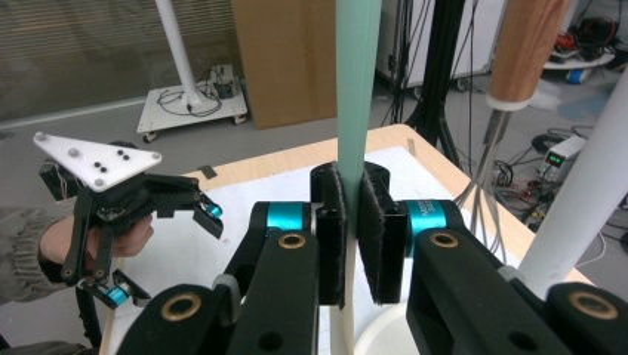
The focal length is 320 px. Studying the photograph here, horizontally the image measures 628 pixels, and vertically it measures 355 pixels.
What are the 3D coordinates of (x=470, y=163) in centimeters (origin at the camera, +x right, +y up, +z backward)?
(80.5, 7.4, -164.9)

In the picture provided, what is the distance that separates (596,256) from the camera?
3.872ft

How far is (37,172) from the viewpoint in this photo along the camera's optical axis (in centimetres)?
180.3

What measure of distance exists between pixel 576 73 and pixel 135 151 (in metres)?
2.928

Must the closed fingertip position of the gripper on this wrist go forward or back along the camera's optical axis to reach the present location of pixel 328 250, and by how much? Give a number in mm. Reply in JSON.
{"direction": "back", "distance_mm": 31}

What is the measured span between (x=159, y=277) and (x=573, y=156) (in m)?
1.663

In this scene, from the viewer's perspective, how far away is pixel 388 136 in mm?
697

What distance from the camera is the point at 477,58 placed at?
231.0 cm

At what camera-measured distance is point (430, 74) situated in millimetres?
1363

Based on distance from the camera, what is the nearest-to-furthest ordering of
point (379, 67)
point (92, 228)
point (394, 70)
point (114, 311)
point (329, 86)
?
point (92, 228), point (114, 311), point (329, 86), point (394, 70), point (379, 67)

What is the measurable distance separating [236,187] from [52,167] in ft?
4.696

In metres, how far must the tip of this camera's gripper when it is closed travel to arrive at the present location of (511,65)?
0.081

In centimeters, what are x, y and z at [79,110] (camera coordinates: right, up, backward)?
(-172.8, 49.9, -234.9)

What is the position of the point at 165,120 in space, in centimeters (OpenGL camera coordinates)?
(-93.1, 35.9, -200.6)

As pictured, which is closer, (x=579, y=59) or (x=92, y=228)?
(x=92, y=228)

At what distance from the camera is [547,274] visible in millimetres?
155

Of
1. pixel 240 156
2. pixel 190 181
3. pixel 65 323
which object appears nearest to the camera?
pixel 190 181

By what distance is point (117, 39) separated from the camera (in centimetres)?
217.7

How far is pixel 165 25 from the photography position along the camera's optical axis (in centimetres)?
184.9

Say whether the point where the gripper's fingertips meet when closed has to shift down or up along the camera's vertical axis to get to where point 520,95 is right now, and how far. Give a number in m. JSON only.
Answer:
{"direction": "up", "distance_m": 0.040}

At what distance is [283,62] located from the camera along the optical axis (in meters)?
1.810

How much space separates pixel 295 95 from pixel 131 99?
1369 millimetres

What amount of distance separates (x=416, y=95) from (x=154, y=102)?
180.0 centimetres

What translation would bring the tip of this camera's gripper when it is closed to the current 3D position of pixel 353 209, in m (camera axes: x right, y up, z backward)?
(0.004, -0.002, 0.007)

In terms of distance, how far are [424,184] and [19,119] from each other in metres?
2.873

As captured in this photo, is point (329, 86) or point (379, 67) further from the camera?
point (379, 67)
